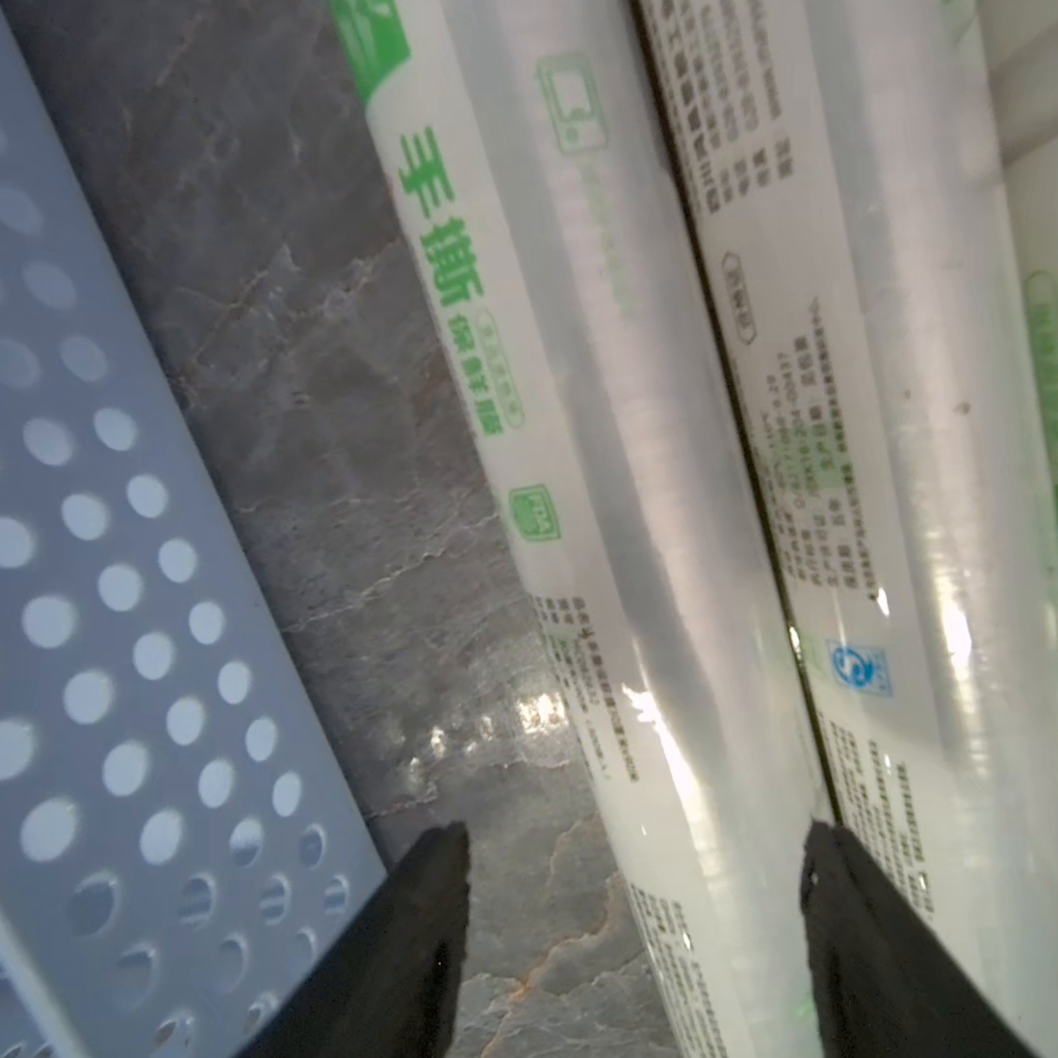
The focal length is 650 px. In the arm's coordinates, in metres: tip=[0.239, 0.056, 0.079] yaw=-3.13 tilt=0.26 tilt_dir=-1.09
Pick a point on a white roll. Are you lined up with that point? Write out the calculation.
White roll: at (600, 543)
Going straight down, the gripper lands at: (642, 788)
Gap right in the picture ≈ -0.008 m
Gap up in the picture ≈ 0.041 m
Picture right, in the arm's axes = (cos(yaw), sin(yaw)) = (cos(-3.13), sin(-3.13)) = (-1.000, -0.012)
Picture up, in the arm's axes = (-sin(yaw), cos(yaw)) = (0.012, -1.000)
Move = gap right × picture right + gap up × picture up = -0.008 × (-1.000, -0.012) + 0.041 × (0.012, -1.000) = (0.008, -0.041) m
Target = tip + move = (0.239, 0.056) + (0.008, -0.041) = (0.247, 0.015) m
Distance to move = √(0.008² + (-0.041)²) = 0.042 m
Lined up (within 0.02 m)? 0.042 ≥ 0.02, so no
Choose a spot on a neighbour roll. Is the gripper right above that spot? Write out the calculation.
Neighbour roll: at (879, 439)
Going straight down, the gripper lands at: (642, 788)
Gap right in the picture ≈ 0.035 m
Gap up in the picture ≈ 0.058 m
Picture right, in the arm's axes = (cos(yaw), sin(yaw)) = (cos(-3.13), sin(-3.13)) = (-1.000, -0.012)
Picture up, in the arm's axes = (-sin(yaw), cos(yaw)) = (0.012, -1.000)
Move = gap right × picture right + gap up × picture up = 0.035 × (-1.000, -0.012) + 0.058 × (0.012, -1.000) = (-0.034, -0.058) m
Target = tip + move = (0.239, 0.056) + (-0.034, -0.058) = (0.205, -0.002) m
Distance to move = √((-0.034)² + (-0.058)²) = 0.067 m
Lined up (within 0.02 m)? 0.067 ≥ 0.02, so no
